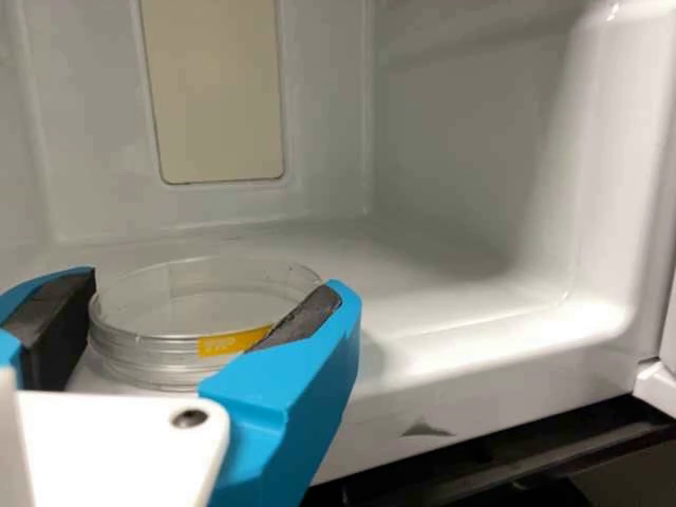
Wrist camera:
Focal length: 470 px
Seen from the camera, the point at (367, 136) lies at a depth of 0.359 meters.
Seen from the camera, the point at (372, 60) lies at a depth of 0.341 meters.
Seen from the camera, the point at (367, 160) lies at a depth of 0.364 meters.
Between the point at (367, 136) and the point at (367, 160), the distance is 0.017 meters.
